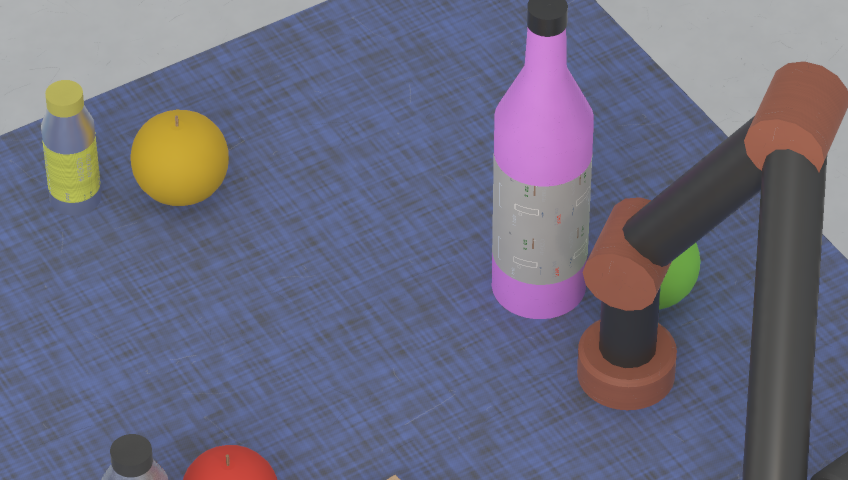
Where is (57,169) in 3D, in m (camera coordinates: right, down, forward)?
(-0.296, -0.057, 2.740)

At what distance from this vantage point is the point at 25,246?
2.751 meters

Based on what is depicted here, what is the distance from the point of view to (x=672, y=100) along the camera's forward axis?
9.407 ft

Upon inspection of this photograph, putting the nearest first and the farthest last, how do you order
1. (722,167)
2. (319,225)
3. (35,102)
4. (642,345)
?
(722,167), (642,345), (319,225), (35,102)

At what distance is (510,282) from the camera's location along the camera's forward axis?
267.6cm

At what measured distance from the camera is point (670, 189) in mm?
2482

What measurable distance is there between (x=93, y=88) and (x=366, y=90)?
112.4cm

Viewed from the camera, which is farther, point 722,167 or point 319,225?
point 319,225

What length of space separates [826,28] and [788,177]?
167.6cm

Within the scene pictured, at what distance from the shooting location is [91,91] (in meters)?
3.945

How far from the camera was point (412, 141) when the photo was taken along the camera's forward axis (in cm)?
283.4

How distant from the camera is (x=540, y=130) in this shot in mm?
2553

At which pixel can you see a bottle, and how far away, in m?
[542, 176], 2.578 m

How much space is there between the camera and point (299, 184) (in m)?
2.799

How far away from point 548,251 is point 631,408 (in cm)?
13.8

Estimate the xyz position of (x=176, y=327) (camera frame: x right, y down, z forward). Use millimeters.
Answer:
(-196, 69, 2689)

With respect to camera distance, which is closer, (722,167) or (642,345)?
(722,167)

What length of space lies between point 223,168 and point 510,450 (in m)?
0.354
